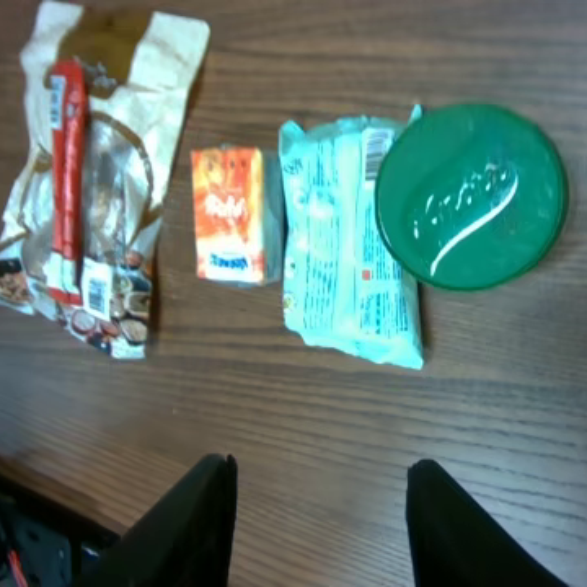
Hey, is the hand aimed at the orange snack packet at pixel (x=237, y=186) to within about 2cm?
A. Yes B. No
B
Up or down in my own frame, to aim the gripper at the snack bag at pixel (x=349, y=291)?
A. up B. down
B
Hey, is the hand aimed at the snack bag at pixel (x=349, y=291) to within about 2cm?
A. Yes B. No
B
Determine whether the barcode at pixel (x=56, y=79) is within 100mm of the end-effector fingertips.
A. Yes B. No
B
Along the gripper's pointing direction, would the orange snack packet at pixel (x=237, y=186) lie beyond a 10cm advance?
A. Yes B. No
A
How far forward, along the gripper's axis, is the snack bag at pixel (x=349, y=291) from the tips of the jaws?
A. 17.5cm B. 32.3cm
A
